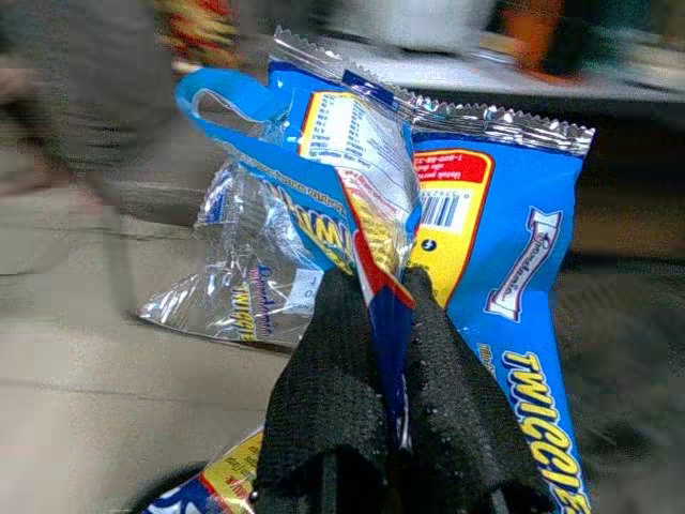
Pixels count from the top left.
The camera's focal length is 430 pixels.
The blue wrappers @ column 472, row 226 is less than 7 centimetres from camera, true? No.
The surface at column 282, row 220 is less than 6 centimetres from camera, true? No.
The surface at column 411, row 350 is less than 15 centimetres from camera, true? Yes.
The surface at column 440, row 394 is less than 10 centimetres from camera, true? Yes.
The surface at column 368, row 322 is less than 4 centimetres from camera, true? No.
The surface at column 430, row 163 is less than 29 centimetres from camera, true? Yes.
